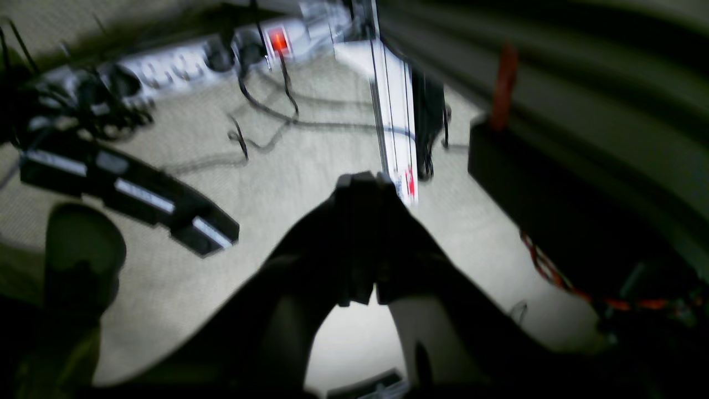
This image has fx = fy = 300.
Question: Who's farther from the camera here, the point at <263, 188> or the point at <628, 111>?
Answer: The point at <263, 188>

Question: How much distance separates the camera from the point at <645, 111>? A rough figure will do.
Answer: Approx. 4 in

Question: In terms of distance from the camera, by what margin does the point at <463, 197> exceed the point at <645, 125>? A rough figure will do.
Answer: Approx. 23 in

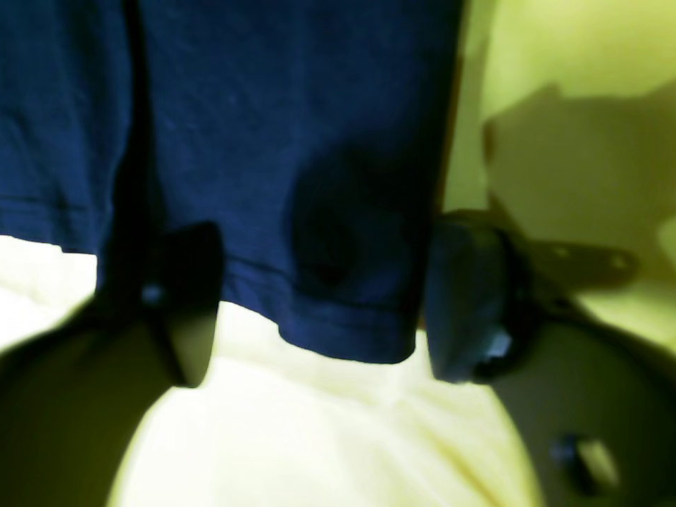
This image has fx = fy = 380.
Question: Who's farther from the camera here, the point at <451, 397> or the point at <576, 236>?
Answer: The point at <451, 397>

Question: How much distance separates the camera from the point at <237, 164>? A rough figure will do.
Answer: Approx. 5 in

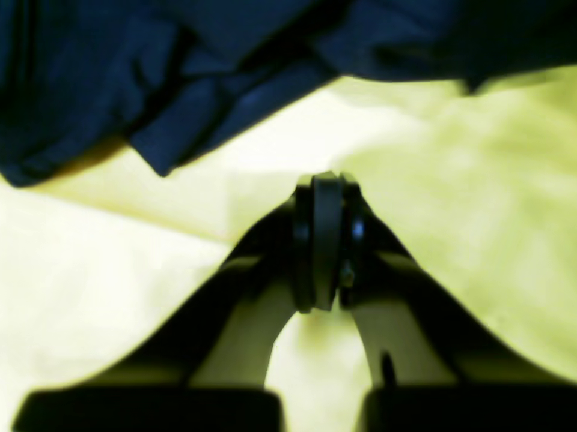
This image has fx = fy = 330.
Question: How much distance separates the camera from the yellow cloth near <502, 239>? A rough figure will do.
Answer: Approx. 5 in

